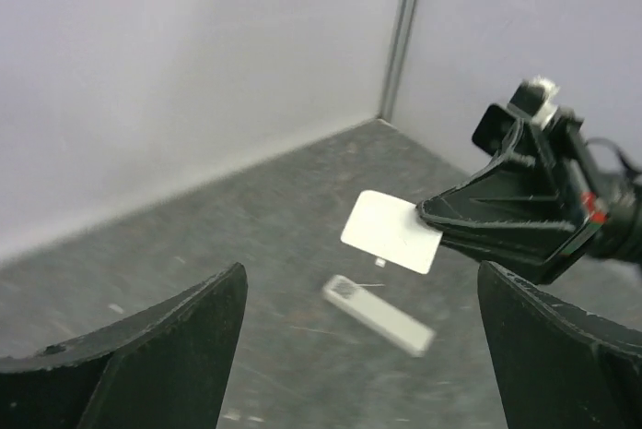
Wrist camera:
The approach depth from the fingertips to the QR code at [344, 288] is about 192 mm.
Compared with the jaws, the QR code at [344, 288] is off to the left.
